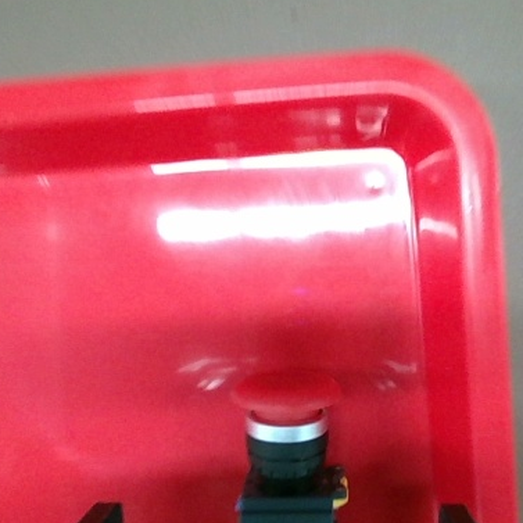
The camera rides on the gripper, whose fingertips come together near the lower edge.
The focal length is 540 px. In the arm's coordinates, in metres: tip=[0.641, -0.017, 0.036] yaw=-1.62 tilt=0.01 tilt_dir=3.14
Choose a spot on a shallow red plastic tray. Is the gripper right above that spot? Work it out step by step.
Shallow red plastic tray: pixel (104, 247)
Spot straight below the gripper: (286, 491)
Gap right in the image ~ -0.068 m
Gap up in the image ~ 0.084 m
Image right, in the arm's axes = (cos(yaw), sin(yaw)) = (cos(-1.62), sin(-1.62)) = (-0.049, -0.999)
Image up, in the arm's axes = (-sin(yaw), cos(yaw)) = (0.999, -0.049)
Move = gap right * image right + gap up * image up = -0.068 * (-0.049, -0.999) + 0.084 * (0.999, -0.049) = (0.087, 0.064) m
Goal = tip + move = (0.641, -0.017) + (0.087, 0.064) = (0.728, 0.047) m
Distance to move = sqrt(0.087**2 + 0.064**2) = 0.108 m
Lined up (within 0.02 m)? 0.108 >= 0.02, so no
